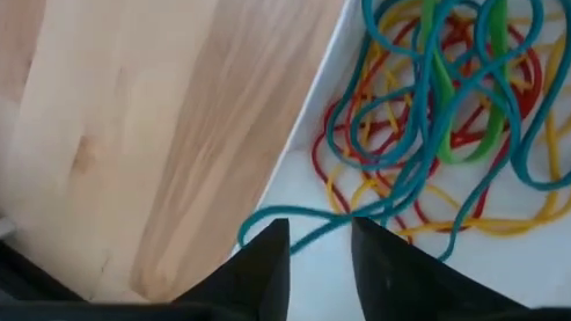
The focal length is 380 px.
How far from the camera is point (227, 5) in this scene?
176 millimetres

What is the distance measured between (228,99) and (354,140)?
66mm

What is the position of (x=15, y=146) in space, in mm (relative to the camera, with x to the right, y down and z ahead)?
(-169, -9, 235)

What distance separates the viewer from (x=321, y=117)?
0.17 metres

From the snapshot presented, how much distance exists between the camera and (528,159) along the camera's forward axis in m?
0.15

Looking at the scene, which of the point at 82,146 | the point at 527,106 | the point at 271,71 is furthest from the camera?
the point at 82,146

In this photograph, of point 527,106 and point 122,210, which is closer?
point 527,106

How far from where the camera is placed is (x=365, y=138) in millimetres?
168

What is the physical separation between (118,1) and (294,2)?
0.09 m

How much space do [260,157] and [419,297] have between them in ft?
0.44

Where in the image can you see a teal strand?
(285, 210)

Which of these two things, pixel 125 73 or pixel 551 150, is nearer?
pixel 551 150

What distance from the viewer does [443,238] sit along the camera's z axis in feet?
0.56

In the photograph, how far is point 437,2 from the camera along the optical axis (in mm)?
148

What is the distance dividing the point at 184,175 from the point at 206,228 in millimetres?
32

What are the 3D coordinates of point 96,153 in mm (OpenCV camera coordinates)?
(-110, -4, 219)

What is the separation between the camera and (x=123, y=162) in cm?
21.5

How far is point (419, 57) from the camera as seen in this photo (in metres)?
0.15
